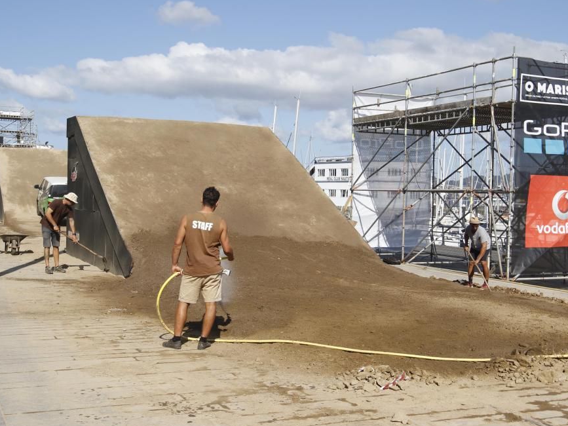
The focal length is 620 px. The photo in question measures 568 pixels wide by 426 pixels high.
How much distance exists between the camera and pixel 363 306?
9.49 meters

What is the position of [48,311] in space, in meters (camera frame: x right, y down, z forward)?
(-3.45, 1.44, 9.09)

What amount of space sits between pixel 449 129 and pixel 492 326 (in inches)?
492

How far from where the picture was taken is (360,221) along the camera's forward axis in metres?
21.4

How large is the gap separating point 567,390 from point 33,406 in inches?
189

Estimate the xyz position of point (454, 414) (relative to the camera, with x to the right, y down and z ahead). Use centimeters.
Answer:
(141, 167, 515)

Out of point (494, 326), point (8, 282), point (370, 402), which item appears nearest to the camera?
point (370, 402)

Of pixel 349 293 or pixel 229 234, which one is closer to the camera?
pixel 349 293

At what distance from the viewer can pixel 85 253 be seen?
585 inches

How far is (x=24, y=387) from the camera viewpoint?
18.2 feet

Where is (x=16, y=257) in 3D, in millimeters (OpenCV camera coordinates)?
(-6863, 1133, 15905)

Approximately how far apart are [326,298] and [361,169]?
1175 cm

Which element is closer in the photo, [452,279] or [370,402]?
[370,402]

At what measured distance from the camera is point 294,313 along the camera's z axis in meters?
8.91

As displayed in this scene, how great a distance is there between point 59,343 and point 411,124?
1500 cm

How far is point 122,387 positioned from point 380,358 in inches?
108

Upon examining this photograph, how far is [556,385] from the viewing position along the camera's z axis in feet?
20.0

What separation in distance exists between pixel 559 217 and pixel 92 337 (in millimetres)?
12555

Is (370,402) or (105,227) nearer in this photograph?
(370,402)

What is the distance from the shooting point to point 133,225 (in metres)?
12.8

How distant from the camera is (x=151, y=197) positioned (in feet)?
45.4

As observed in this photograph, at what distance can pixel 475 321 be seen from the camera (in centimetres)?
843

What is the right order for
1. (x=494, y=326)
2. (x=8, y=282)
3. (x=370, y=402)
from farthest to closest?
(x=8, y=282) > (x=494, y=326) > (x=370, y=402)
